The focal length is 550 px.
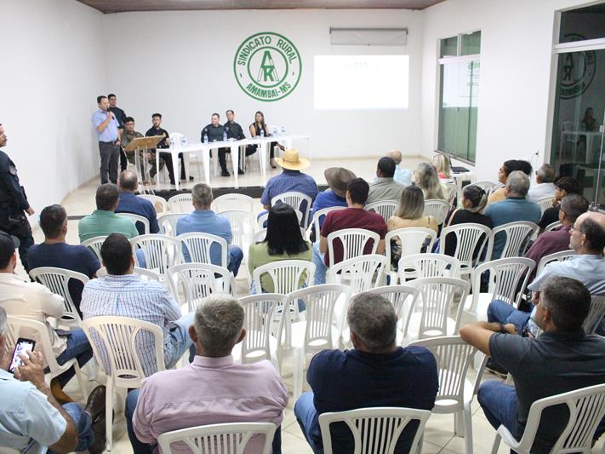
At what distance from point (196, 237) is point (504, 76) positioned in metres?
6.16

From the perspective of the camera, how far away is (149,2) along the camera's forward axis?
10.4 m

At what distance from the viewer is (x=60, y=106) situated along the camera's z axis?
28.7 feet

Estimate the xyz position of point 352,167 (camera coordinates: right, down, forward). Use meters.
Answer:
(1.06, -1.26, 11.61)

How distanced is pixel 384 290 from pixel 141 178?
7695 millimetres

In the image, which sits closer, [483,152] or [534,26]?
[534,26]

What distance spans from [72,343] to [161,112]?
9915 millimetres

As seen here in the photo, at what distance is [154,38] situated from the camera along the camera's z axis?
38.6 feet

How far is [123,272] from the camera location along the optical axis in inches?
107

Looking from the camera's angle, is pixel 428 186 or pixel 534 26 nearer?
pixel 428 186

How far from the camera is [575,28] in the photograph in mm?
6639

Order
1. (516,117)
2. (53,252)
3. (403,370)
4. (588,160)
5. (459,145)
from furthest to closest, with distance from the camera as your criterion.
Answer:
(459,145) > (516,117) > (588,160) > (53,252) > (403,370)

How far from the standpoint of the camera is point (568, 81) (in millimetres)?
6850

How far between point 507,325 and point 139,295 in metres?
1.69

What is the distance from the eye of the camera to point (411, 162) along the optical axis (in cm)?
1235

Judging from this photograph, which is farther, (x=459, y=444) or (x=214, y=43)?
(x=214, y=43)

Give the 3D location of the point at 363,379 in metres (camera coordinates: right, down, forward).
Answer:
(0.21, 0.52, 1.88)

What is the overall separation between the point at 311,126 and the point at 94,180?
189 inches

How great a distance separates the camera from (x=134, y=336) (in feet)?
8.37

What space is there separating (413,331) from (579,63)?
5062mm

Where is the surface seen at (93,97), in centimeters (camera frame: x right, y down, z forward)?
(-400, -247, 1063)

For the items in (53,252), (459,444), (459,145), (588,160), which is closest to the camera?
(459,444)

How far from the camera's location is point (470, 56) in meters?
9.80
